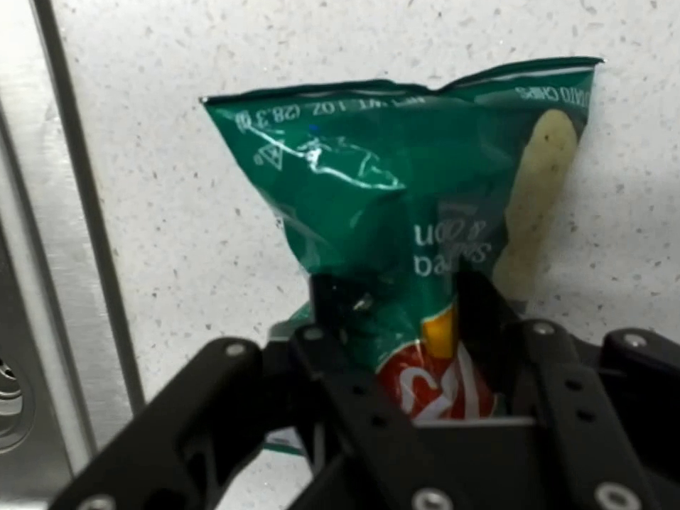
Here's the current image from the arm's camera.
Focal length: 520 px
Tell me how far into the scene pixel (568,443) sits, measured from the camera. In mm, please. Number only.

83

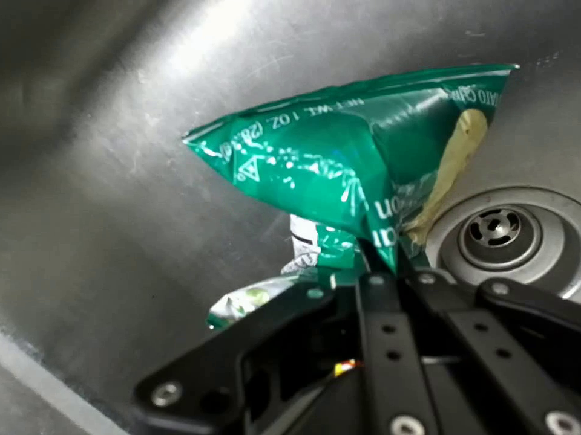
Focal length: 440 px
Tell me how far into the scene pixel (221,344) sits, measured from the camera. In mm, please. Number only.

101

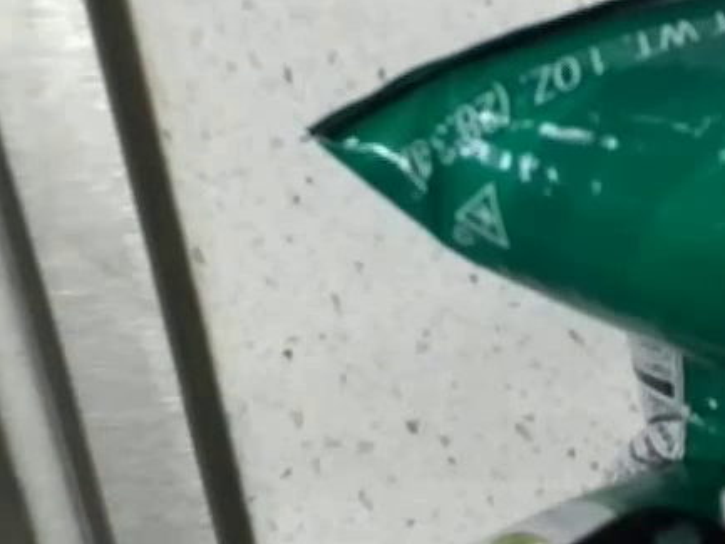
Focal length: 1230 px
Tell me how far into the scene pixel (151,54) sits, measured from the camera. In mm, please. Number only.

233

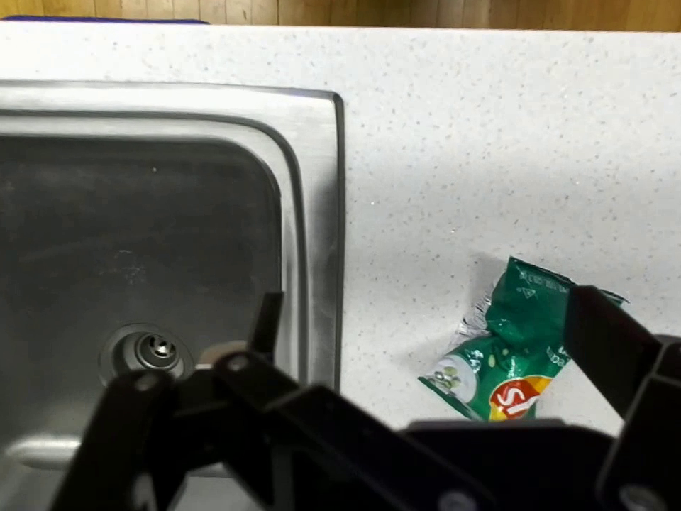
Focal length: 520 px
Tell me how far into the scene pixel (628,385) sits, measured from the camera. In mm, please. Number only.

130

